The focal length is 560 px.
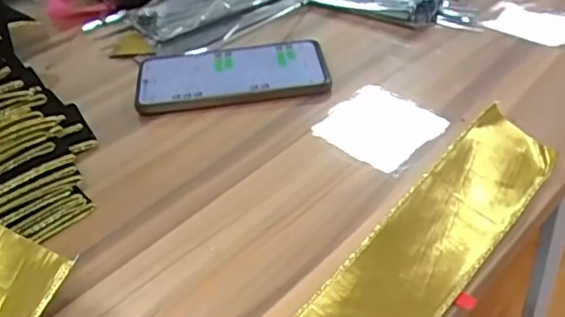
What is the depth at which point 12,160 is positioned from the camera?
15.08 inches

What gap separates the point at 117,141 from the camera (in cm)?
45.2

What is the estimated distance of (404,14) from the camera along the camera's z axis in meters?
0.561

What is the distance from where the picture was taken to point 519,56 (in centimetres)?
51.6

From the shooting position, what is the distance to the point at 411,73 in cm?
51.0

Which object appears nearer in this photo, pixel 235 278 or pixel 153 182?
pixel 235 278

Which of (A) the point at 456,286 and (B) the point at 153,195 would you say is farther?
(B) the point at 153,195

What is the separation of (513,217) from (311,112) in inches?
7.02

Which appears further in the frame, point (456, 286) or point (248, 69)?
point (248, 69)

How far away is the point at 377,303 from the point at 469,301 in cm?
5.1

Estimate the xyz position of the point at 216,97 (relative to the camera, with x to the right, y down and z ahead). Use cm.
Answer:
(-5.6, -5.2, 47.5)

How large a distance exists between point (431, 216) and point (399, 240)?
26mm

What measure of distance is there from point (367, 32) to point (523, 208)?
0.286 m

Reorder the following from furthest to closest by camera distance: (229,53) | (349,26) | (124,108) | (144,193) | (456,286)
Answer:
(349,26) > (229,53) > (124,108) > (144,193) > (456,286)

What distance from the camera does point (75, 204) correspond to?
0.392 meters

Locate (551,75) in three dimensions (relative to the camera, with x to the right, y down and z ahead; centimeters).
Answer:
(22.8, -7.1, 47.4)

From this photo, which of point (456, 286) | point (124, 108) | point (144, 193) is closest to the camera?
point (456, 286)

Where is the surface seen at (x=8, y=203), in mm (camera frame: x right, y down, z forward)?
(-182, 30, 373)

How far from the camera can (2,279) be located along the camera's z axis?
1.013ft

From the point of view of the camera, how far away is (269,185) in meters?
0.390

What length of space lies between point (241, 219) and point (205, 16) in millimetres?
288

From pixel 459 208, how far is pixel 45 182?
0.275 metres

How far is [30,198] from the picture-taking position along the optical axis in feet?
1.246
